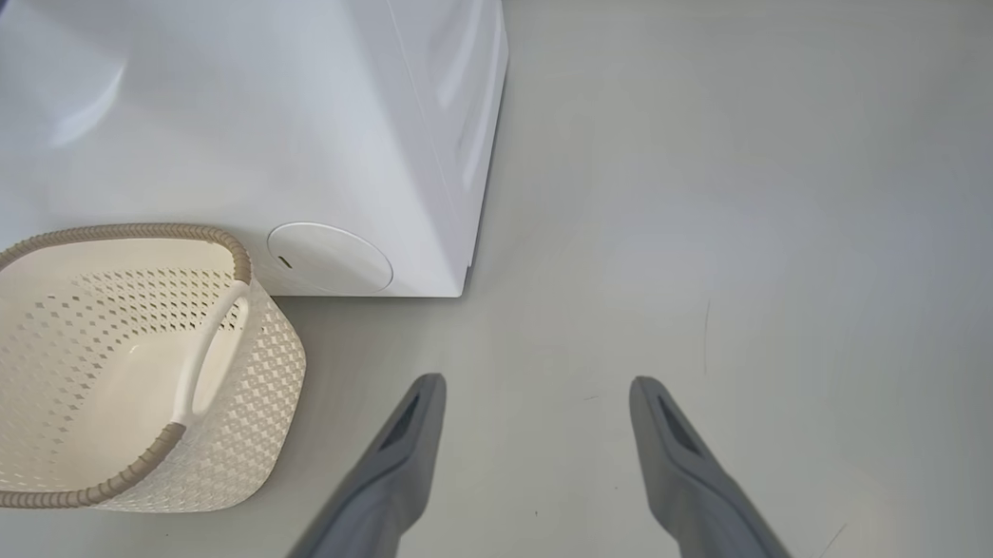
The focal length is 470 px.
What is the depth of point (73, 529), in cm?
40.2
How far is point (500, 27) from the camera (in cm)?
58.3
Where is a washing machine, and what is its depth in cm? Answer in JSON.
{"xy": [262, 105], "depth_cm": 28.1}
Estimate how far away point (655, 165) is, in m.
0.535
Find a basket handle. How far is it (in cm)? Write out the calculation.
Location: (238, 292)
Edges: (180, 424), (234, 280)
Span in the image = sqrt((234 - 180)^2 + (424 - 280)^2) = 154 px
Actual span: about 10.4 cm
Depth = focal length * actual span / span in the image = 470 * 10.4 / 154 = 31.7 cm
